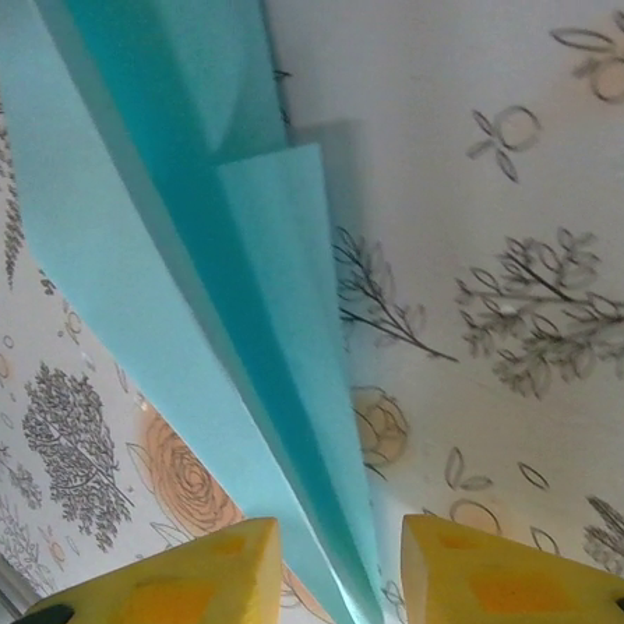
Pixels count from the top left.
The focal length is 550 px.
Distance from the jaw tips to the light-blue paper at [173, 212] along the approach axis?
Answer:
Approximately 4 cm.
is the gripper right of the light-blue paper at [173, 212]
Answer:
Yep
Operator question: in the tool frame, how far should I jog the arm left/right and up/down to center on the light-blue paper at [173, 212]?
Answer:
Left 3 cm, then up 5 cm.
